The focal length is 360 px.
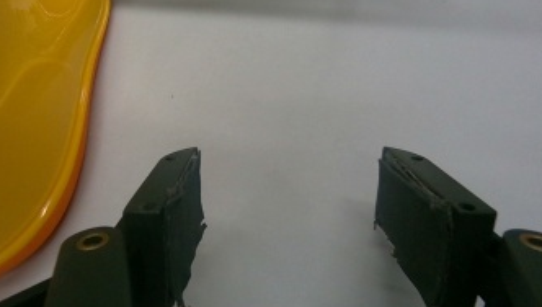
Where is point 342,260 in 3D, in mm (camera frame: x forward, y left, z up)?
(113, -22, -34)

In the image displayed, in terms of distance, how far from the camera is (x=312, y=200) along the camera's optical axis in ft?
0.413

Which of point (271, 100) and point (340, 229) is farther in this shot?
point (271, 100)

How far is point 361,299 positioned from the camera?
0.106 meters

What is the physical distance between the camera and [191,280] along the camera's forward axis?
0.114m

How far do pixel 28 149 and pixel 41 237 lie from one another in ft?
0.161

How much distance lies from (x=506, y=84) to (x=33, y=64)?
0.225m

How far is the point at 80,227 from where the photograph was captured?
12.9 centimetres

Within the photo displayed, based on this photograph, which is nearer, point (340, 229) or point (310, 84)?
point (340, 229)

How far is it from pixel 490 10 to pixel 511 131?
0.072 metres

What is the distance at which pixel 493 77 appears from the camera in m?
0.147

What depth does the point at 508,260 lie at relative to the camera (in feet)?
0.203

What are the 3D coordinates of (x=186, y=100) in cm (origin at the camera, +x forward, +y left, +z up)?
(15.9, 3.8, 2.4)

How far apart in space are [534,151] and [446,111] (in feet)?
0.104

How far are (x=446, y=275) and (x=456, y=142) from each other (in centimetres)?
7.8

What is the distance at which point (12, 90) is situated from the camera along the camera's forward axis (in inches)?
6.92

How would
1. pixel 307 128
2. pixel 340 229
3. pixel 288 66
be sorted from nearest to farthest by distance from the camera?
pixel 340 229 → pixel 307 128 → pixel 288 66

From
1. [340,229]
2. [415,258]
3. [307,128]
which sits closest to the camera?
[415,258]

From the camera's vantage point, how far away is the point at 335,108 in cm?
14.7

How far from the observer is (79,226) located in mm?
130

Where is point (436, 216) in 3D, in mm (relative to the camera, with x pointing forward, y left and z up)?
(70, -32, -12)

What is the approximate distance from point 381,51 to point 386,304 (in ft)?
0.358
